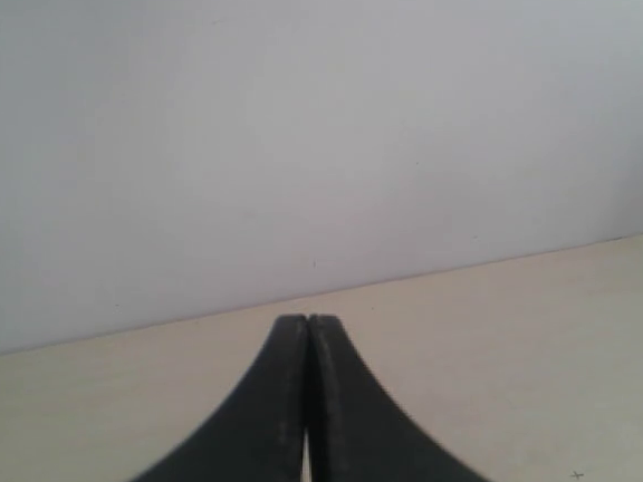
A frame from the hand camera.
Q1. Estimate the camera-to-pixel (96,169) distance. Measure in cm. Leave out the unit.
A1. 63.2

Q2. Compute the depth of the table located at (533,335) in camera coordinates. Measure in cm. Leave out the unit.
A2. 63.4

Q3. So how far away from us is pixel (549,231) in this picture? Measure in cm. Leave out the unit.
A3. 86.7

